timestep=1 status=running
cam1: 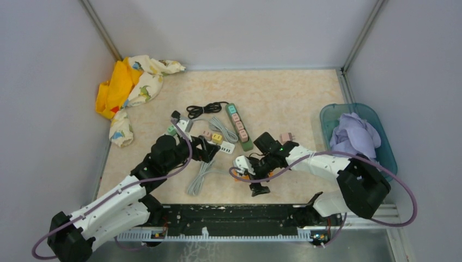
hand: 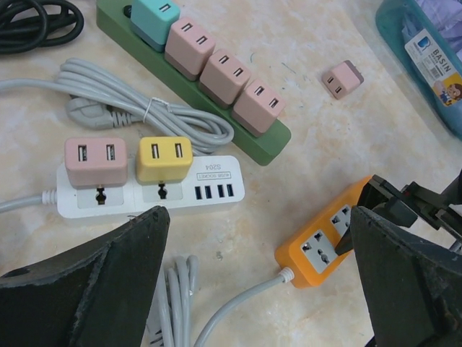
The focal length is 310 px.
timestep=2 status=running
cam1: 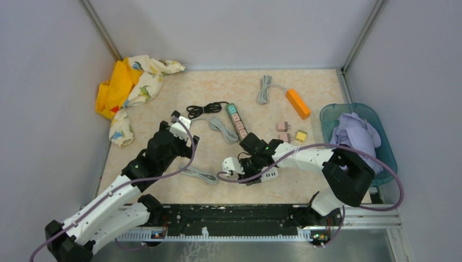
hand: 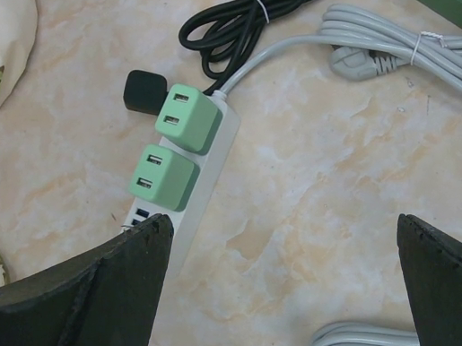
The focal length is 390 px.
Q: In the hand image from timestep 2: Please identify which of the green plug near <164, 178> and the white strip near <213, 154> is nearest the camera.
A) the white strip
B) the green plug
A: B
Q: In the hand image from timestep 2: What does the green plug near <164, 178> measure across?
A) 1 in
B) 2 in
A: B
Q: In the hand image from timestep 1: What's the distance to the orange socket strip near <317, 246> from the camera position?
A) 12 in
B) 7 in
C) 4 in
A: A
